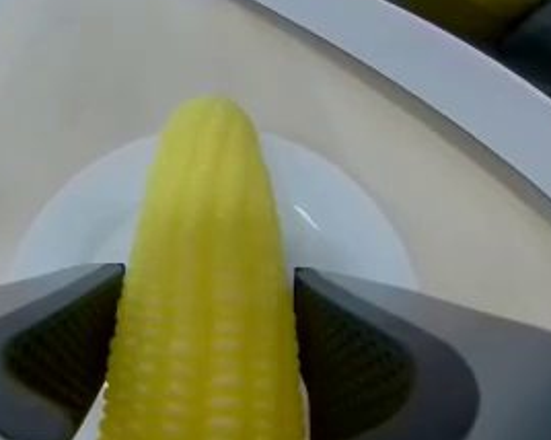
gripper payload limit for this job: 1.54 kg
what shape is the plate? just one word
round
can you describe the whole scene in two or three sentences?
a yellow corn cob sits between two grey gripper fingers with dark textured pads. below it there's a white plate on a light beige surface. a pale curved edge runs across the top right, with something yellow and dark beyond it in the corner.
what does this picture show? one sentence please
a gripper has a yellow corn cob between its two fingers, above a round white plate on a pale surface.
How distant is the small white plate @ (346, 223) from the yellow corn cob @ (202, 323)? Tell me briefly.
Around 69 millimeters, point to point.
Quick one: depth of the yellow corn cob @ (202, 323)? Tell me briefly.
About 94 millimeters from the camera.
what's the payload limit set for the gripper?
1.54 kg
